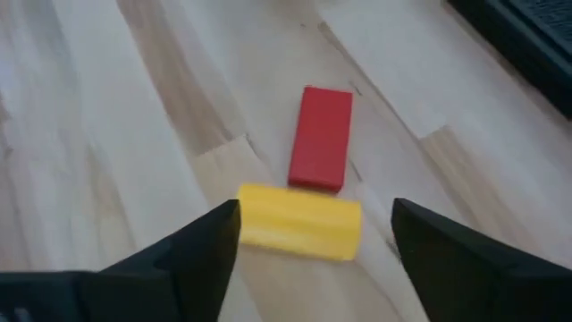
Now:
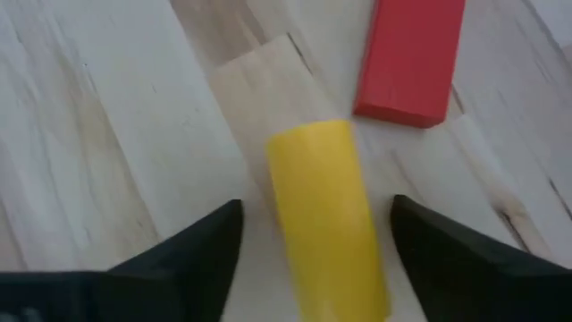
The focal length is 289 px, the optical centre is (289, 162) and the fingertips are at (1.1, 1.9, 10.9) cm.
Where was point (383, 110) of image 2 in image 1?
[306, 180]
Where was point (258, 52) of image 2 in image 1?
[226, 146]
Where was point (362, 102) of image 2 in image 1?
[290, 177]
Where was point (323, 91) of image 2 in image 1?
[268, 171]
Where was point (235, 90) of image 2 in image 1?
[209, 171]
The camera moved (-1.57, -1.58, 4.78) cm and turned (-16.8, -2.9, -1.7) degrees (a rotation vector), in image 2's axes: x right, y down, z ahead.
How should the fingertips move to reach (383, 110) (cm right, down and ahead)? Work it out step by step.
Match in image 1: (306, 180)
Lens distortion: small
Without the rotation = (306, 180) rotated by (16.8, 2.9, 1.7) degrees = (322, 95)
Shift in x = 322 − 383 = -61 px
Pixels from centre = 322 − 289 = 33 px
Depth = (focal length × move right − pixels from centre × move ahead) ÷ shift = (289 × (-1.57) − 33 × 4.78) ÷ (-61) = (-453.73 − 157.74) ÷ (-61) = -611.47 ÷ (-61) = 10.0 cm
Right of the camera = (x − centre x) × depth ÷ focal length = (383 − 289) × 10.0 ÷ 289 = 3.3 cm
Down from the camera = (y − centre y) × depth ÷ focal length = (110 − 162) × 10.0 ÷ 289 = -1.8 cm
Offset = (right, down, depth) − fingertips = (3.3, -1.8, 10.0) − (1.1, 1.9, 10.9) = (2.2, -3.7, -0.9) cm
If I closed now, would that point be between the fingertips? no
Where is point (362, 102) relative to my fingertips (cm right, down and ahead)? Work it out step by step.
Match in image 1: (290, 177)
Lens distortion: small
Without the rotation = (290, 177) rotated by (16.8, 2.9, 1.7) degrees = (306, 91)
Shift in x = 306 − 362 = -56 px
Pixels from centre = 306 − 289 = 17 px
Depth = (focal length × move right − pixels from centre × move ahead) ÷ shift = (289 × (-1.57) − 17 × 4.78) ÷ (-56) = (-453.73 − 81.26) ÷ (-56) = -534.99 ÷ (-56) = 9.6 cm
Right of the camera = (x − centre x) × depth ÷ focal length = (362 − 289) × 9.6 ÷ 289 = 2.4 cm
Down from the camera = (y − centre y) × depth ÷ focal length = (102 − 162) × 9.6 ÷ 289 = -2.0 cm
Offset = (right, down, depth) − fingertips = (2.4, -2.0, 9.6) − (1.1, 1.9, 10.9) = (1.3, -3.9, -1.3) cm
If I closed now, would that point be between the fingertips? no
